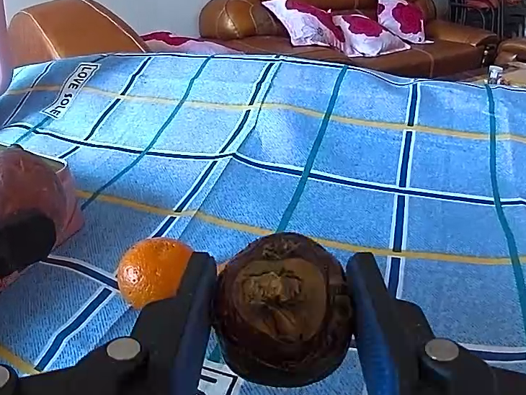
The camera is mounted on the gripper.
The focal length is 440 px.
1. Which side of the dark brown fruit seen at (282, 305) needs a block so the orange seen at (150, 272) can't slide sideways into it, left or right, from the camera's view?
left
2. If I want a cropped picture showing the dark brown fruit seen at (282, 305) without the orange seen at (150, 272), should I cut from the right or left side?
left
